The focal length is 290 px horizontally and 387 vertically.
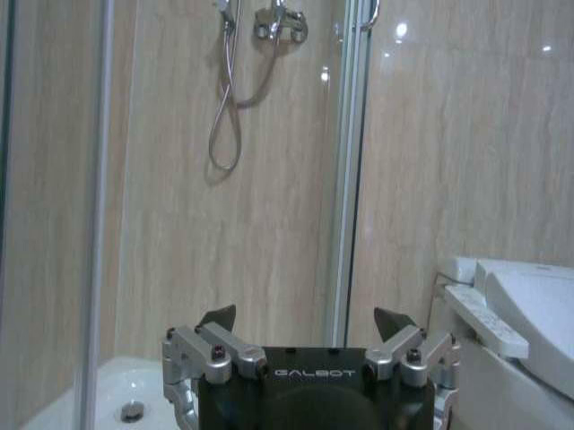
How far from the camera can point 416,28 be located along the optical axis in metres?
1.120

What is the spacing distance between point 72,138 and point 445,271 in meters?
1.227

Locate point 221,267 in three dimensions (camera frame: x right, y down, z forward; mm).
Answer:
(-261, 145, 1103)

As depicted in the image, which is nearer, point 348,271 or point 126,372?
point 348,271

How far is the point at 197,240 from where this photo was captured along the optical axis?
1102 mm

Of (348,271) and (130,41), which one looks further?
(130,41)

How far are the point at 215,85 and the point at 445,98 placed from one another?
2.860 ft

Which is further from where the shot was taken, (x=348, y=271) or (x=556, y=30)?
(x=556, y=30)

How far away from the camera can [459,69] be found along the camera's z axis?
1.119m

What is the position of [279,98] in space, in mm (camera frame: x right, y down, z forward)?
(-43, -334, 1111)

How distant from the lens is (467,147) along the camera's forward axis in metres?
1.114

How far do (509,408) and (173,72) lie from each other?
50.53 inches

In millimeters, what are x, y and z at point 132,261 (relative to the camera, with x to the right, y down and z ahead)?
(-592, 127, 1096)

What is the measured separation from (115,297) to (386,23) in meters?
1.279

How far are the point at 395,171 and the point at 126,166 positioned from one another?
1.008 meters

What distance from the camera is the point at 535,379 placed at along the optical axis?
0.652 meters

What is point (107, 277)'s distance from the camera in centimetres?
103.3

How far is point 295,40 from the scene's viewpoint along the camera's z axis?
3.659 ft

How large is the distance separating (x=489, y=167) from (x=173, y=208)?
1.199 metres

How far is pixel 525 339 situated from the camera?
677 millimetres

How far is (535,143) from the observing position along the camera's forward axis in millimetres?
1114
